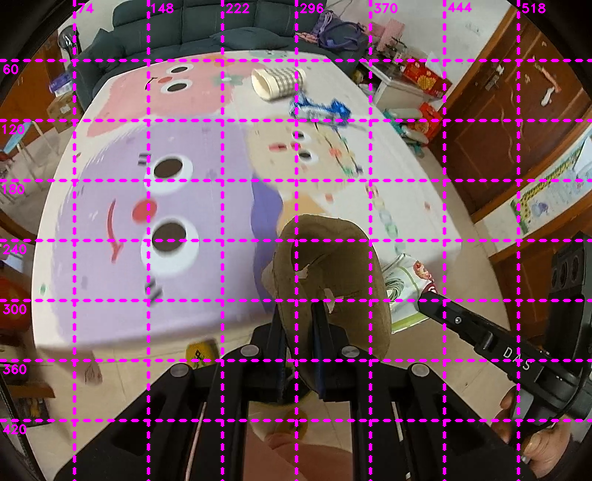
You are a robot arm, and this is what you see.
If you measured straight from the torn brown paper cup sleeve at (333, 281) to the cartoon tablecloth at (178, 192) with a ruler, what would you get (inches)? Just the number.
8.1

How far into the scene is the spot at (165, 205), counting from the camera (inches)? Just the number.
8.9

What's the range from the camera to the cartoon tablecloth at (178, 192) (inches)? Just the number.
9.3

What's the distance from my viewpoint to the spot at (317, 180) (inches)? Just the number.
11.2

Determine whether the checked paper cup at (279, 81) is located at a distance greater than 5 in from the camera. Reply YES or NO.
YES.

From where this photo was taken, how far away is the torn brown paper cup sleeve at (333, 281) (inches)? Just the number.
5.9

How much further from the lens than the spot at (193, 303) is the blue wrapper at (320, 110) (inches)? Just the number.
4.4

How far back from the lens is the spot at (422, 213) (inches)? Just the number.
12.1

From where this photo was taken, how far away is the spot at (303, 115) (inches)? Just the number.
12.5

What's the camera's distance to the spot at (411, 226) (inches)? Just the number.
11.5

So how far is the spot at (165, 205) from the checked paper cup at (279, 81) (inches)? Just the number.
10.8

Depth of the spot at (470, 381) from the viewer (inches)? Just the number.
35.1

